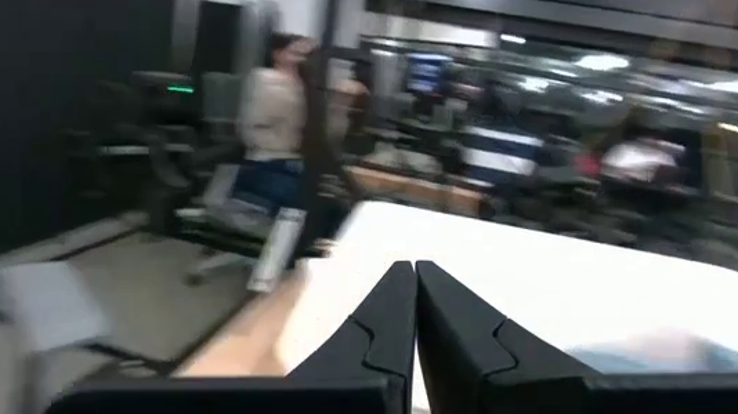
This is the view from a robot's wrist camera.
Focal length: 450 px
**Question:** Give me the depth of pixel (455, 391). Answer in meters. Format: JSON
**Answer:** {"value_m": 0.074}

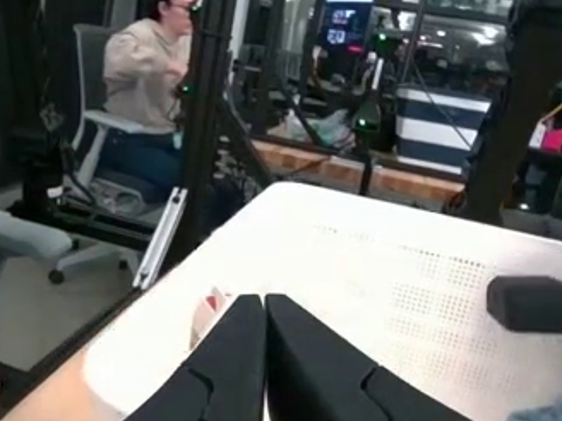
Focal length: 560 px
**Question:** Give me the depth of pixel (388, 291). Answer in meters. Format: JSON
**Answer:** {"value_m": 0.435}

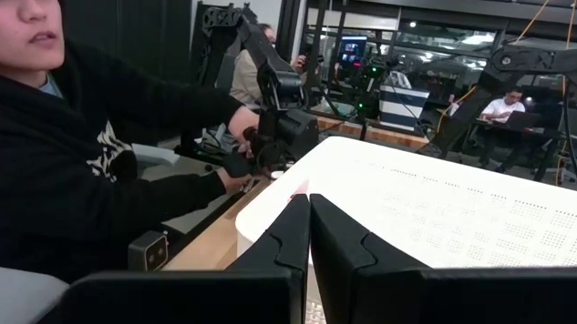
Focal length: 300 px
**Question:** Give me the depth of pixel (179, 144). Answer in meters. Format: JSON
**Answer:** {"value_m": 0.875}

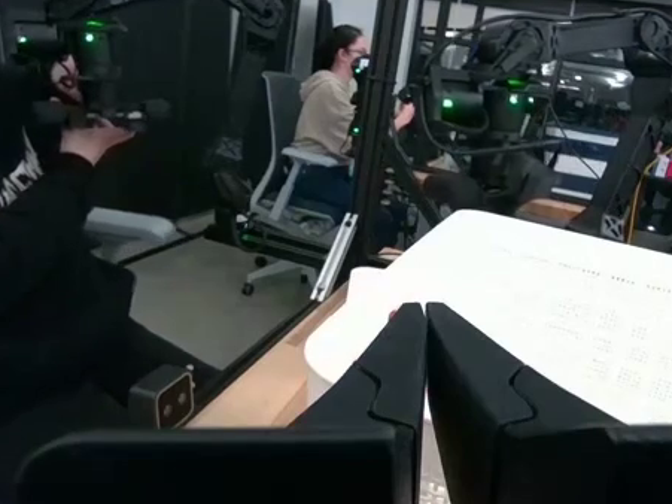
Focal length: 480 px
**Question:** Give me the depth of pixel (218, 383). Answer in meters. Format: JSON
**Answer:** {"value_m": 0.504}

